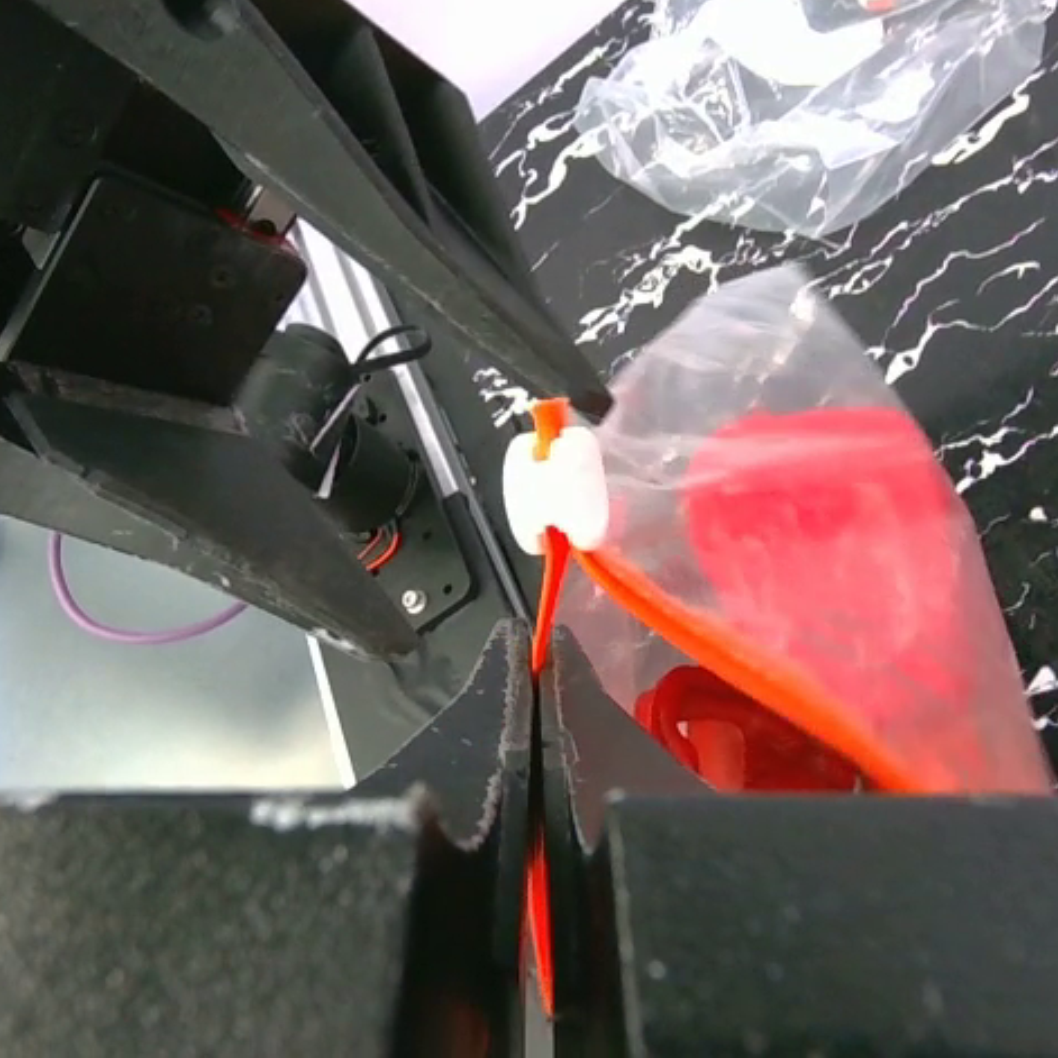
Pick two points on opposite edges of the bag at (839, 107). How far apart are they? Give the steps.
Physical size ≈ 22.9 cm
Opposite edges: (578, 107), (991, 107)
Apparent size = 991 − 578 = 413 px
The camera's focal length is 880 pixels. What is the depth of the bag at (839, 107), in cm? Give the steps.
Depth = focal length × physical size ÷ apparent size = 880 × 22.9 ÷ 413 = 48.8 cm
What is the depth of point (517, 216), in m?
0.594
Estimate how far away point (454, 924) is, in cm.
4.9
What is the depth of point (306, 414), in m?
0.436
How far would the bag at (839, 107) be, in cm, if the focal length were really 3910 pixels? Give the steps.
Depth = focal length × physical size ÷ apparent size = 3910 × 22.9 ÷ 413 = 216.8 cm
